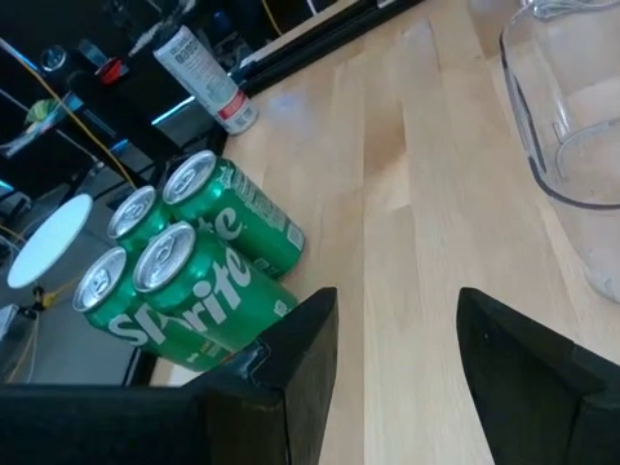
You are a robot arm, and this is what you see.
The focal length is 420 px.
Q1. As seen in the photo, which lies farther from the camera: the green cans at x=190, y=279 or the spot at pixel x=238, y=137?
A1. the spot at pixel x=238, y=137

Q2. Estimate how far from the lens the spot at pixel x=438, y=136 is. Measure in centimeters. A rough figure will do.
A2. 38 centimetres

Q3. The spot at pixel x=44, y=167 — depth, in centimeters? A rough figure will do.
A3. 442 centimetres

Q4. which is nearer, the spot at pixel x=557, y=370 or the spot at pixel x=585, y=105
A4. the spot at pixel x=557, y=370

Q5. Find the distance between the spot at pixel x=354, y=305 and the camera. Measure in centimeters. A rough figure will do.
A5. 32 centimetres

Q6. Would you say the spot at pixel x=443, y=164 sits under 90 centimetres away from the camera?
A6. yes

